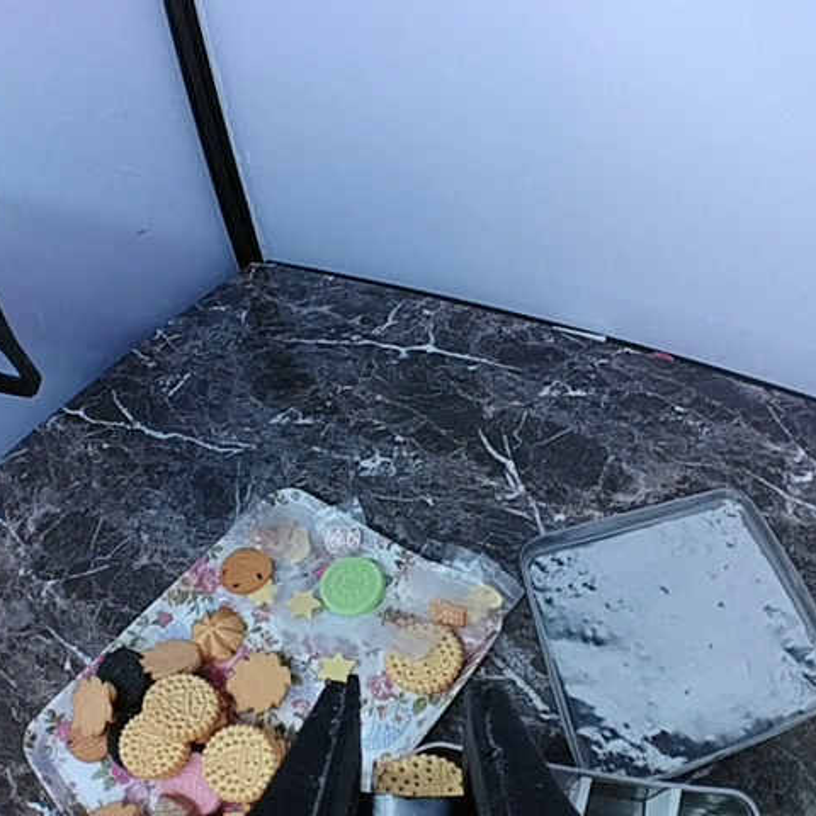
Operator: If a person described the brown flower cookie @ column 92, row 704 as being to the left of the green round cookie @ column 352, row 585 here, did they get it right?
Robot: Yes.
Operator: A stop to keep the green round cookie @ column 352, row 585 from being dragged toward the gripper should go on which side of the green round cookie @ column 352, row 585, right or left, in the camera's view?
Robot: Right.
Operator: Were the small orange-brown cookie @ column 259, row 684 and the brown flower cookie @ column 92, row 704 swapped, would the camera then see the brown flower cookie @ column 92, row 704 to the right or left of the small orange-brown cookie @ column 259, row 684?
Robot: Right.
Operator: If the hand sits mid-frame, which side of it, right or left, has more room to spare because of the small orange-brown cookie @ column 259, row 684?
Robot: Right.
